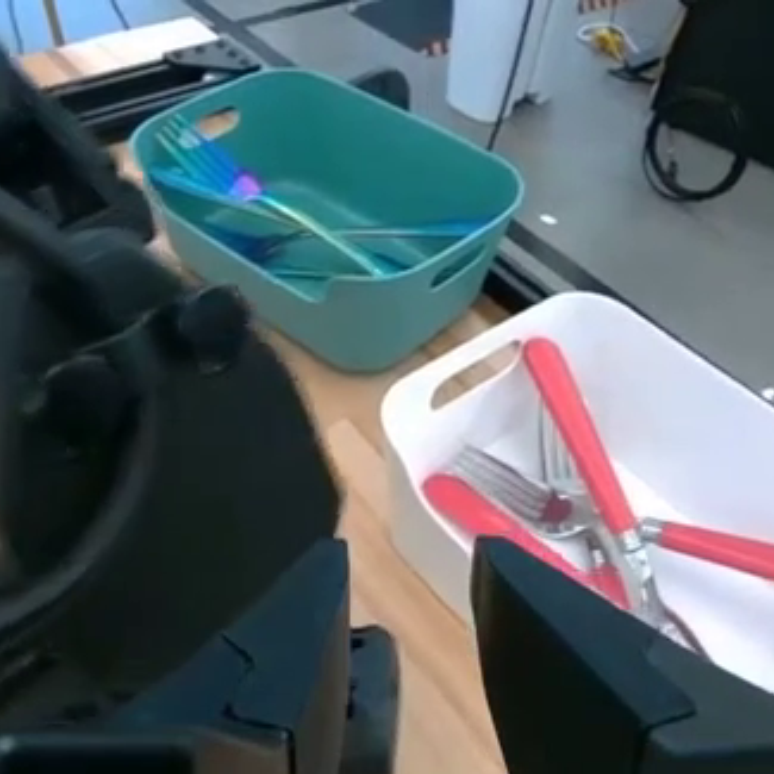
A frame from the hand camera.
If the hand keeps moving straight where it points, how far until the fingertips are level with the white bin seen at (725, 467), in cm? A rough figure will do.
About 22 cm.
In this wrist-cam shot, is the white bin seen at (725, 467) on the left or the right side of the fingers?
Right.
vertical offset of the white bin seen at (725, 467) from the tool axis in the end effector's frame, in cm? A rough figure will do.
Down: 8 cm.
